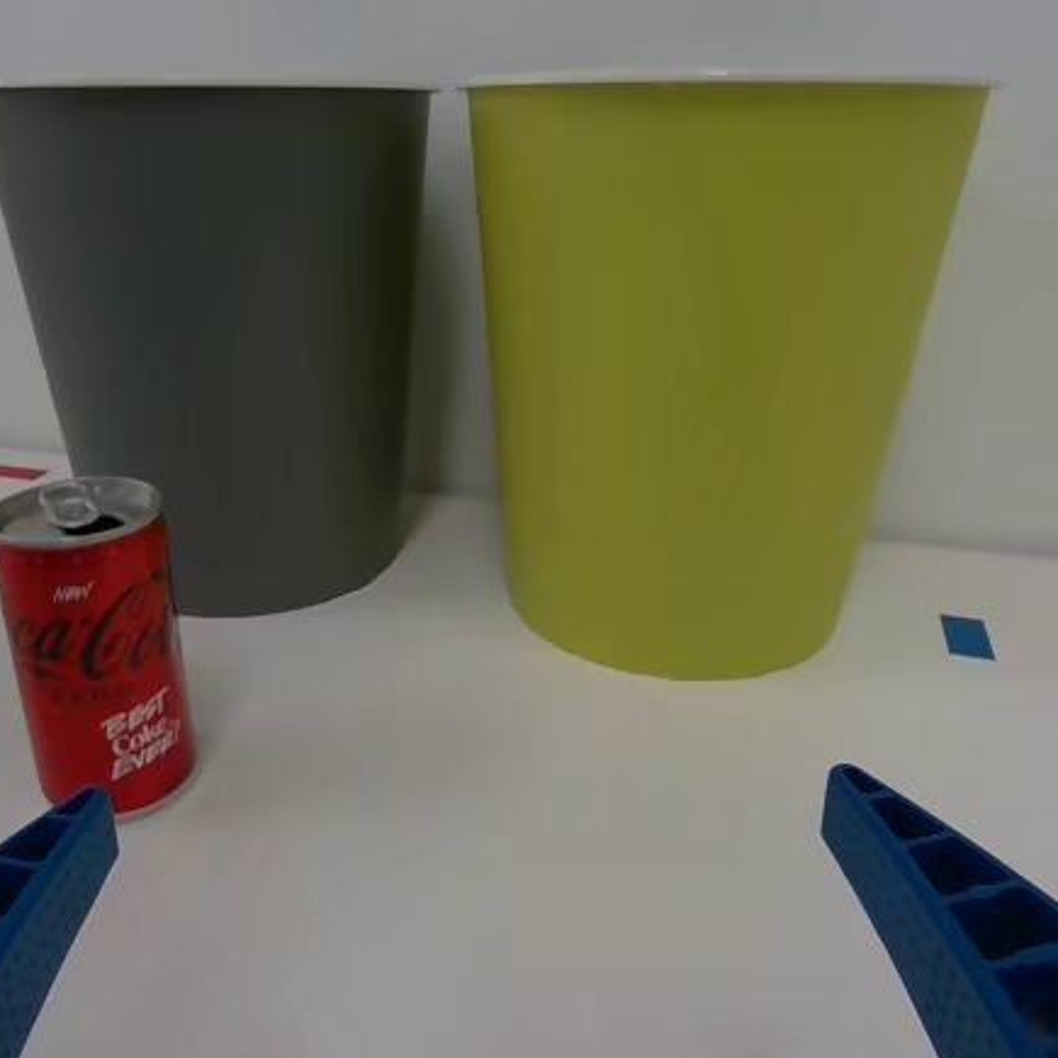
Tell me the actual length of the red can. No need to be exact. about 112 mm
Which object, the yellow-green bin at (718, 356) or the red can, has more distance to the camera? the yellow-green bin
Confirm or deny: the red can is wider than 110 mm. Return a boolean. false
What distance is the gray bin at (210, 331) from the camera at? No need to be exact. about 381 mm
